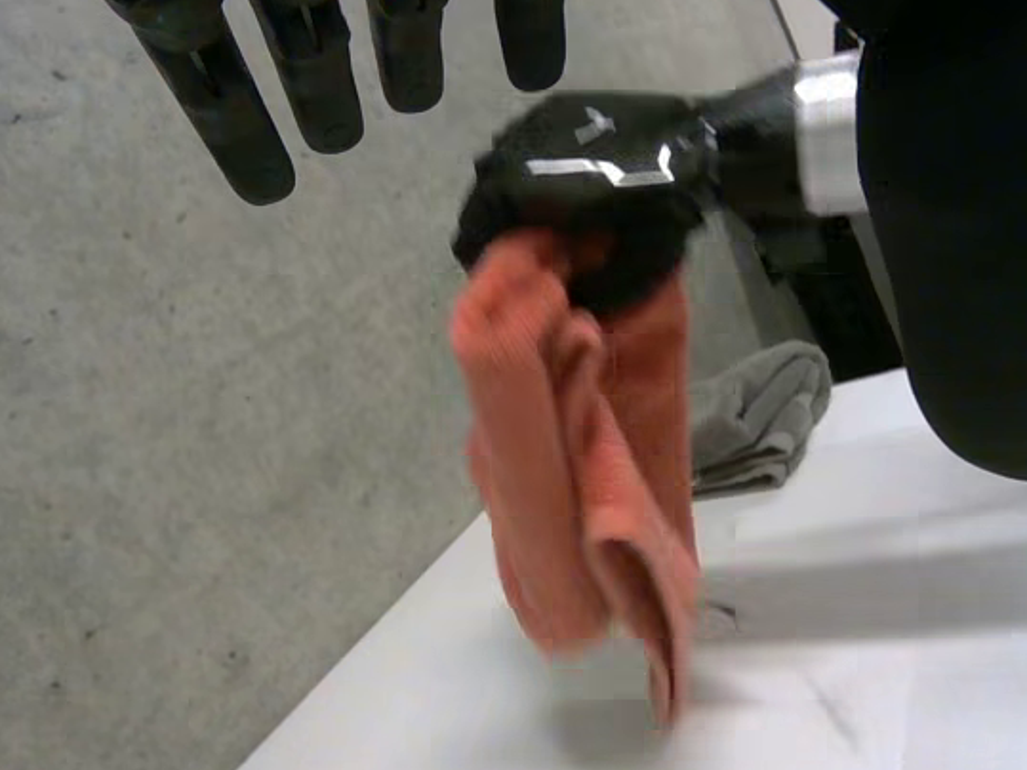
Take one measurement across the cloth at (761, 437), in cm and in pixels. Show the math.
Physical span ≈ 11.7 cm
Edge pixels: (759, 354), (763, 487)
Span in the image = √((763 − 759)² + (487 − 354)²) = 133 px
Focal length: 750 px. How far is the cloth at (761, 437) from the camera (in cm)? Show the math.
Depth = focal length × physical span ÷ span in the image = 750 × 11.7 ÷ 133 = 66.0 cm
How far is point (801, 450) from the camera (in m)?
0.641
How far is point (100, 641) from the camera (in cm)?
58.3
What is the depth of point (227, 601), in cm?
66.5
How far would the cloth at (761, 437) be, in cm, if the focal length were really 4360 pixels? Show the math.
Depth = focal length × physical span ÷ span in the image = 4360 × 11.7 ÷ 133 = 383.5 cm
